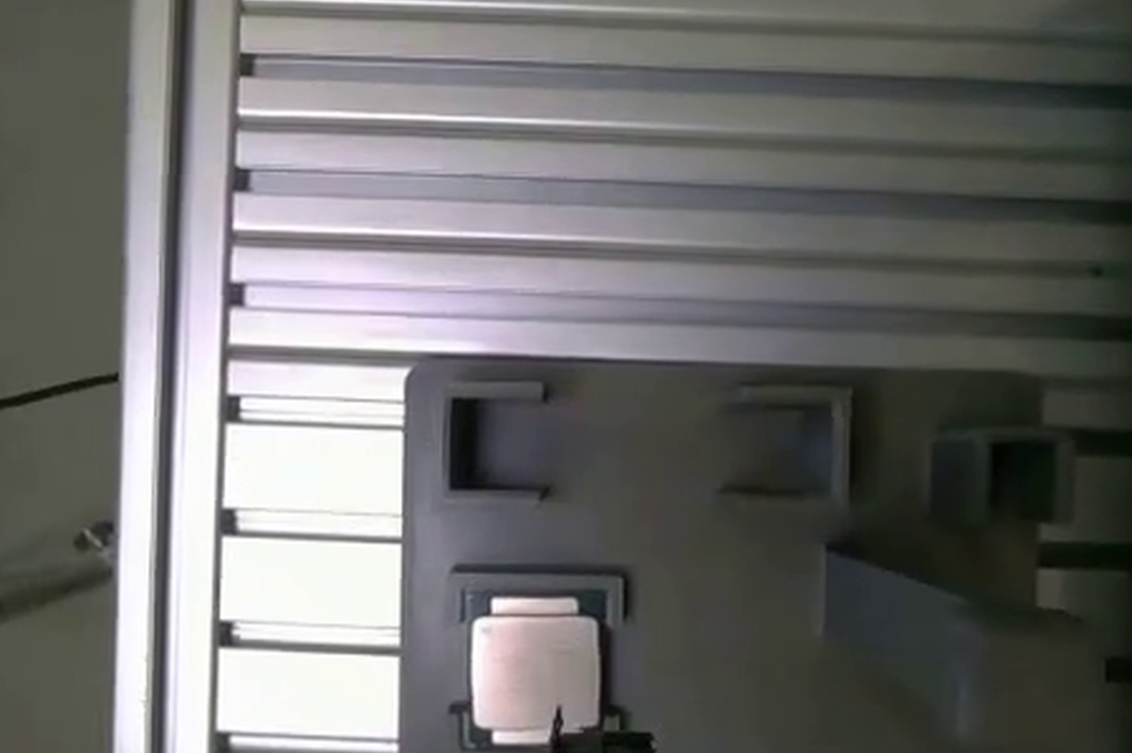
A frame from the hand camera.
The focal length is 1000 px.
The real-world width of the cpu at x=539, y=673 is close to 4.2 centimetres.
